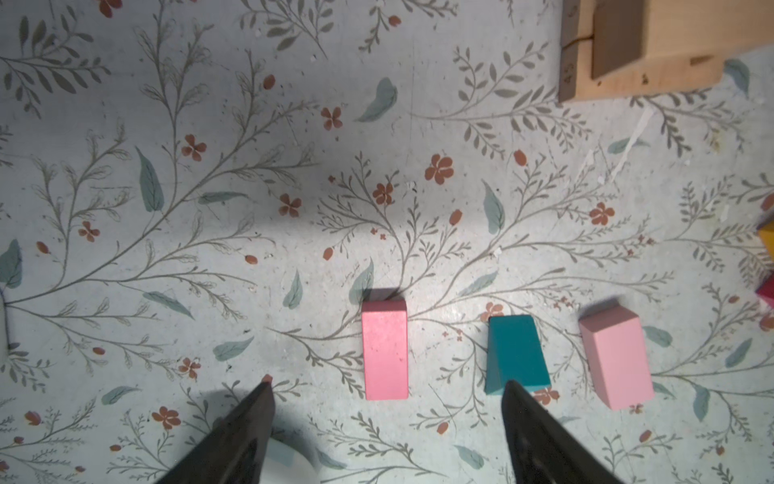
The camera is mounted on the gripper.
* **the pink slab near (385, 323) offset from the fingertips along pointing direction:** 68 mm.
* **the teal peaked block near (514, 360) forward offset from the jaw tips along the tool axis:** 58 mm.
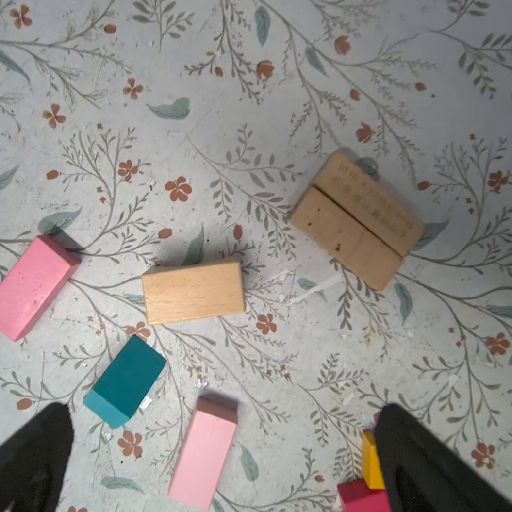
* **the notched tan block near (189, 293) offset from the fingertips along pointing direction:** 97 mm.
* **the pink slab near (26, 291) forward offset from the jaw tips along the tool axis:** 110 mm.
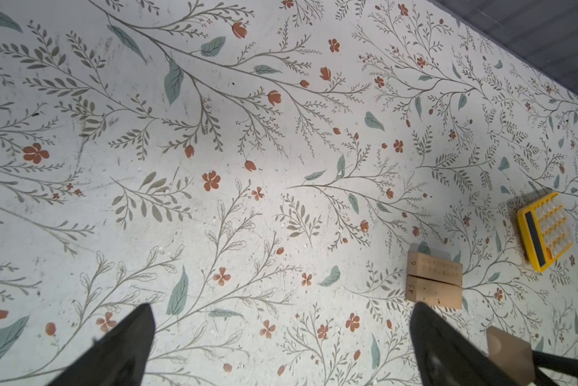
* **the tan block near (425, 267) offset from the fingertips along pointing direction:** 156 mm.
